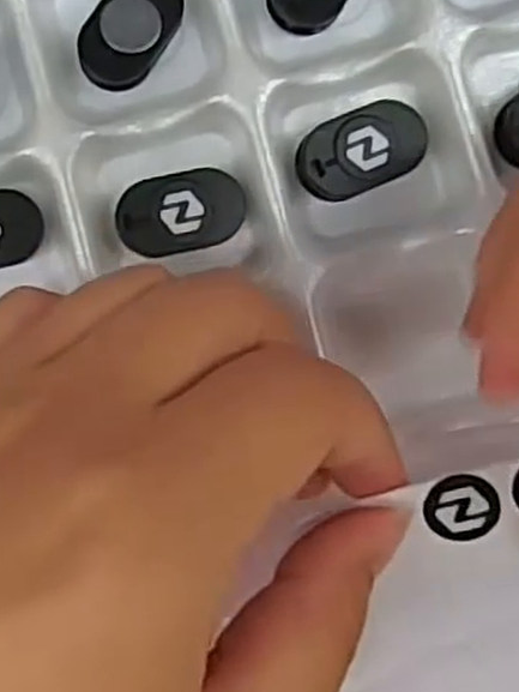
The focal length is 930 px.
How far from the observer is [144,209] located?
0.203 meters

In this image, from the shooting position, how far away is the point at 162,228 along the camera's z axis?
0.672ft

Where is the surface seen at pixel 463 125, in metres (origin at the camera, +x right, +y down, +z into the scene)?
(0.044, -0.048, 0.204)

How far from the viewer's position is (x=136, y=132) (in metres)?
0.205

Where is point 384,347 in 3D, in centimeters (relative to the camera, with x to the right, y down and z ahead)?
(2.7, 0.0, 21.2)

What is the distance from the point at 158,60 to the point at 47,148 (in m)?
0.035

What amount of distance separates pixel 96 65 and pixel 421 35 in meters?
0.073

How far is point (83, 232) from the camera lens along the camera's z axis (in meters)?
0.202

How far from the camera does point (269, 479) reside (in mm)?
141

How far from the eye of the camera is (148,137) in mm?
209

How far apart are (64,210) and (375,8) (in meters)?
0.086

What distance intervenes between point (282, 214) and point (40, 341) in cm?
6.6

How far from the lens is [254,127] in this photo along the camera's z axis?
0.202m

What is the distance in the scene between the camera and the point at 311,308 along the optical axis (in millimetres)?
206

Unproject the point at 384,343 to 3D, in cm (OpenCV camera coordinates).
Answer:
(2.7, -0.1, 21.2)

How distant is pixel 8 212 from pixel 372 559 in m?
0.107

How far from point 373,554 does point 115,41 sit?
12.0 cm

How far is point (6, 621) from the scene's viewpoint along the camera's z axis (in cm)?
12.7
